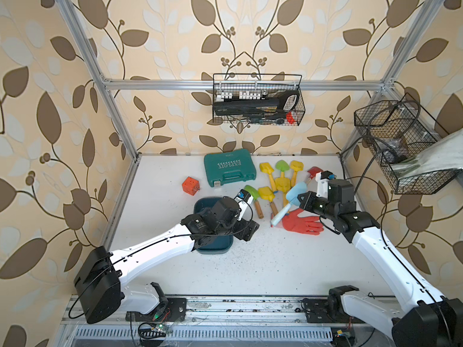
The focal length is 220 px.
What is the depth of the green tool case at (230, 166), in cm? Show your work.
Actual size ≈ 16.8 cm
Endpoints: (227, 151), (232, 182)
Size in the image = √((232 − 227)² + (182 − 151)²) = 31 px
Distance from the camera = focal length × actual size ÷ size in the image = 220 × 16.8 ÷ 31 = 119.2 cm
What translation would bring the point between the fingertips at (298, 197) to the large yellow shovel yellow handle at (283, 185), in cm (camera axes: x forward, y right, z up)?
23.4, 0.4, 3.6
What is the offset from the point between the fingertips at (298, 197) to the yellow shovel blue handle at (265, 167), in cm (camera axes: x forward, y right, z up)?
33.6, -6.2, 12.4
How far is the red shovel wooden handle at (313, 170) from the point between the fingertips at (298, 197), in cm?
38.8
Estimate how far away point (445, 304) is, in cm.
40.3
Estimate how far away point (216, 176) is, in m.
1.088
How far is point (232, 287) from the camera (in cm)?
80.8
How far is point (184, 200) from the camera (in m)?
1.037
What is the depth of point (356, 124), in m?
0.908
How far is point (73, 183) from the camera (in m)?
0.798
